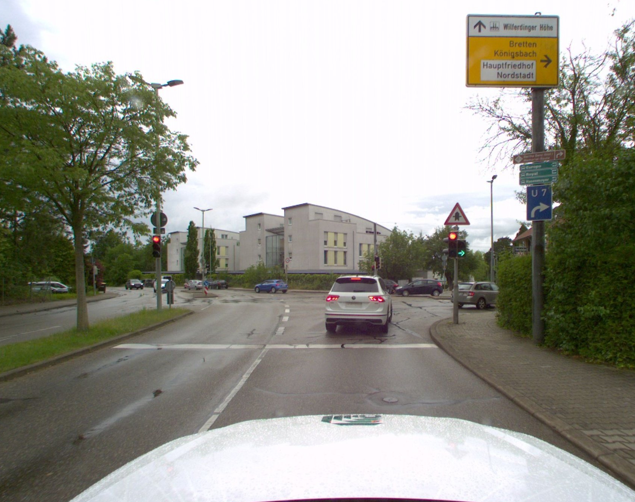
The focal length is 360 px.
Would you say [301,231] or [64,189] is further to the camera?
[301,231]

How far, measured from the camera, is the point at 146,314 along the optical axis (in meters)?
12.9

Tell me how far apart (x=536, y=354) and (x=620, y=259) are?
2.21 m

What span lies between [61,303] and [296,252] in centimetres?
3494

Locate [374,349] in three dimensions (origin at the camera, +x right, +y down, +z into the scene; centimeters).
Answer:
(127, 212, 773)

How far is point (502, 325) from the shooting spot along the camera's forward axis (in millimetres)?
10140

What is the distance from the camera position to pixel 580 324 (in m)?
6.32

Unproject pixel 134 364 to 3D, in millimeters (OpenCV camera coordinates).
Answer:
(-3220, 2004, 6660)

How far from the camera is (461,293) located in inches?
741

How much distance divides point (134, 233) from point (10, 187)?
3.43m

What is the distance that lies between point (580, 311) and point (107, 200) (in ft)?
34.8

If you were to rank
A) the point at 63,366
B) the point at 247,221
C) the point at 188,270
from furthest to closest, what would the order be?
the point at 188,270 > the point at 247,221 > the point at 63,366

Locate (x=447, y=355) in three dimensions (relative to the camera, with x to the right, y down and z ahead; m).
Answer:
(2.66, 2.09, 7.10)

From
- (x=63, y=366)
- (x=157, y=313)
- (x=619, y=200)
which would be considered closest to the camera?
(x=619, y=200)

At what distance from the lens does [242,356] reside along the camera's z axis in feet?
23.5

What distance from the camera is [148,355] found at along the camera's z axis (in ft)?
24.0

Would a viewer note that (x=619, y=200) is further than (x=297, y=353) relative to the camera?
No

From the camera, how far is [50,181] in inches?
329

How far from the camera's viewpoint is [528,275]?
8226mm

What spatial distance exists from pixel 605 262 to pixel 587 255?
0.47 metres

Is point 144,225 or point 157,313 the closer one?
point 144,225

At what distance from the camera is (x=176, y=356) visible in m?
7.28

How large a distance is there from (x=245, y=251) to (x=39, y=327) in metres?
57.8
